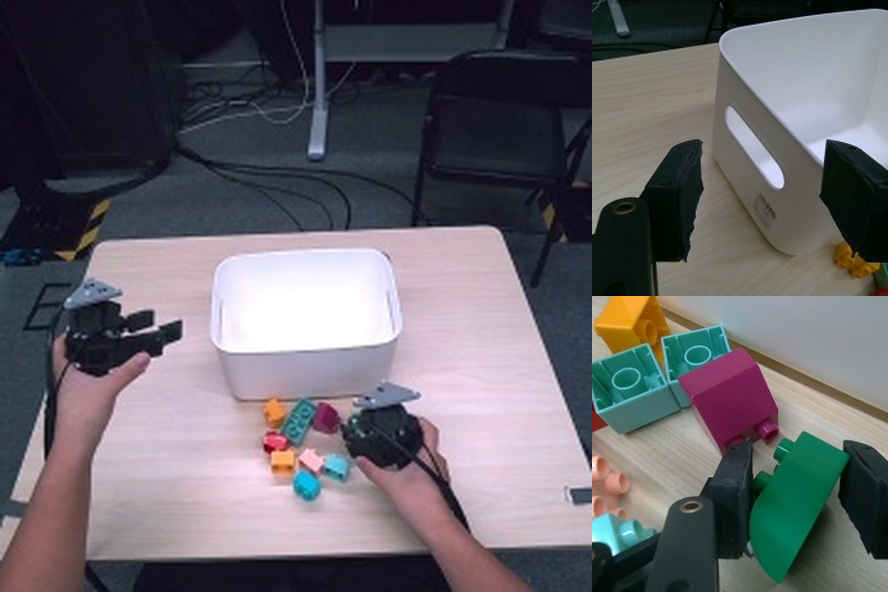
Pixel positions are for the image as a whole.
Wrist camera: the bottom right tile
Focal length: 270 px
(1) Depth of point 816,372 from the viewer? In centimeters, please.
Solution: 12.8 centimeters
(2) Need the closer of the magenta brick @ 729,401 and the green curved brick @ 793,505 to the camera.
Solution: the green curved brick
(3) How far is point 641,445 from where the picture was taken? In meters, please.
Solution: 0.137 meters
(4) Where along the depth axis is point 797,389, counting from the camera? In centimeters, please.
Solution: 14.4 centimeters
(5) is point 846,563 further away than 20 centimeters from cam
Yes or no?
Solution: no
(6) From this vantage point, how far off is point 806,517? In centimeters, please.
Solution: 7.3 centimeters
